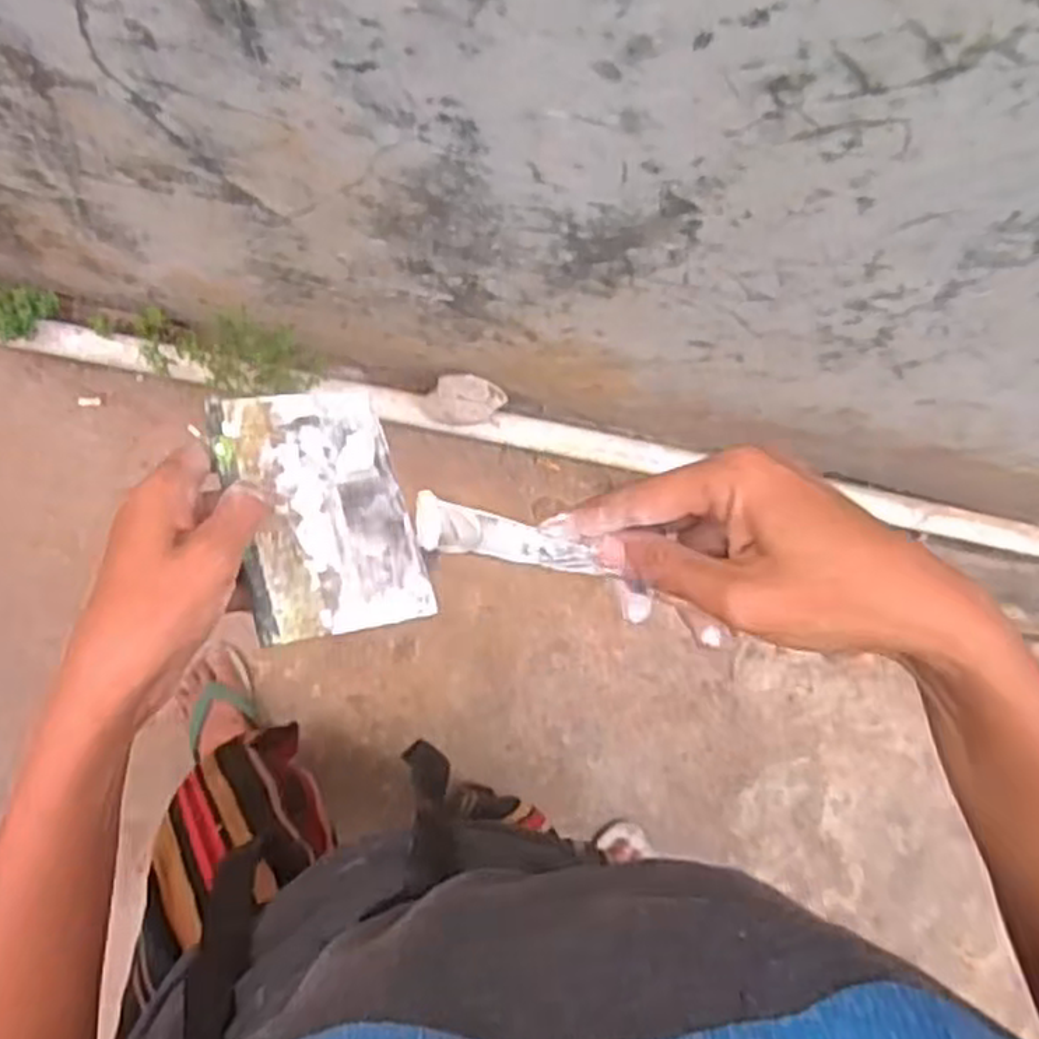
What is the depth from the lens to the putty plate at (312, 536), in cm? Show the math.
Edge pixels: (289, 393), (350, 635)
Real span parallel to the image plane: about 11.5 cm
Span in the image = sqrt((350 - 289)^2 + (635 - 393)^2) = 250 px
Focal length: about 950 px
Distance = focal length * real span / span in the image = 950 * 11.5 / 250 = 43.7 cm
